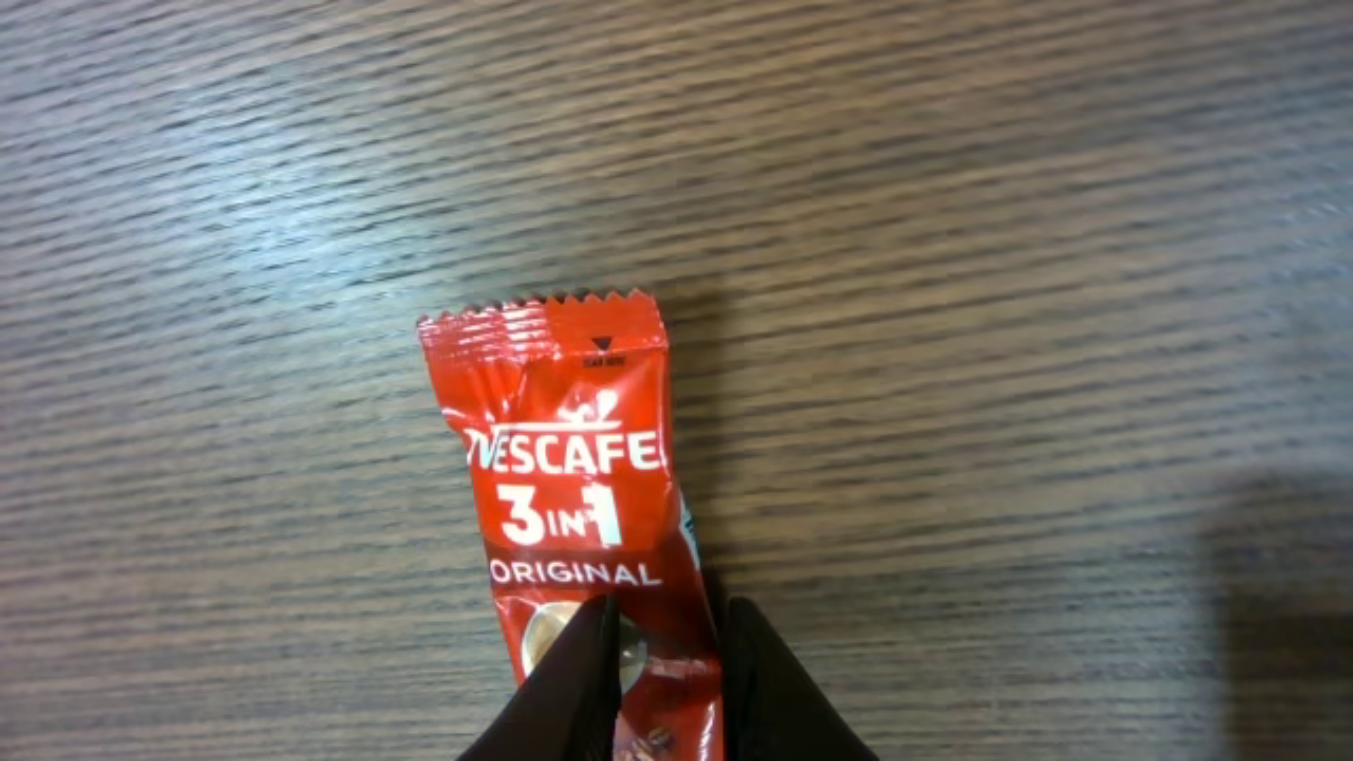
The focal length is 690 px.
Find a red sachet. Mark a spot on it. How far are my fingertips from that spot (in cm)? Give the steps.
Where the fingertips would meet: pixel (668, 630), depth ≈ 9.5 cm
Red sachet: pixel (546, 366), depth ≈ 8.7 cm
Forward = object depth − fingertip depth = 8.7 − 9.5 = -0.8 cm
Right of the fingertips ≈ -1.5 cm
Down from the fingertips ≈ -3.6 cm
Straight-line distance = √(forward² + right² + down²) = √((-0.8)² + (-1.5)² + (-3.6)²) = 4.0 cm
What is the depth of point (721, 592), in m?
0.100
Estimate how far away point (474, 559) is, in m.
0.105
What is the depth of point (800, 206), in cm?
8.7
